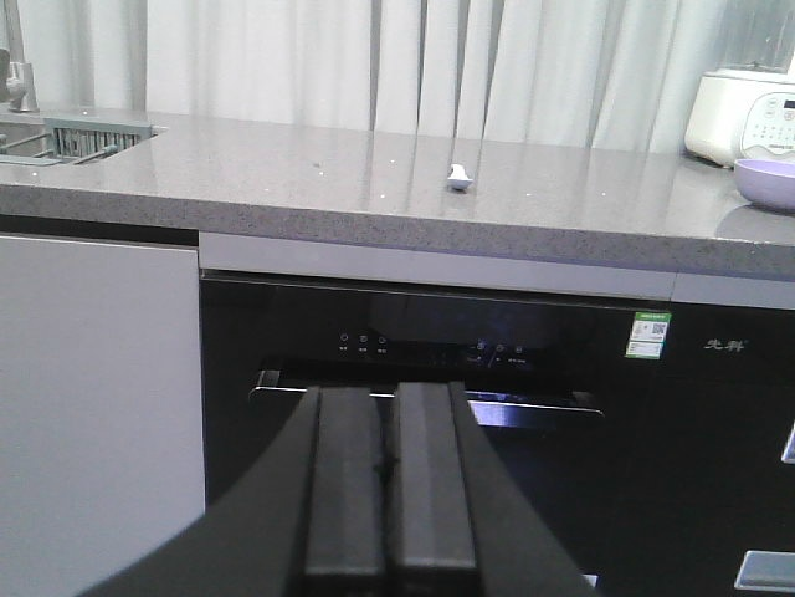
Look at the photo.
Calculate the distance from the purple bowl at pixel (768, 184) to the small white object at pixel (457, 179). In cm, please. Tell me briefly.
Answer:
Close to 43.0 centimeters.
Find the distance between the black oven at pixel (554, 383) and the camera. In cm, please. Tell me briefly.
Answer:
About 81.8 centimeters from the camera.
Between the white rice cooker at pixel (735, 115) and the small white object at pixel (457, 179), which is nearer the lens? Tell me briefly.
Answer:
The small white object.
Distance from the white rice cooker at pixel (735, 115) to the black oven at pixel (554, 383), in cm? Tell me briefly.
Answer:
Roughly 69.9 centimeters in a straight line.
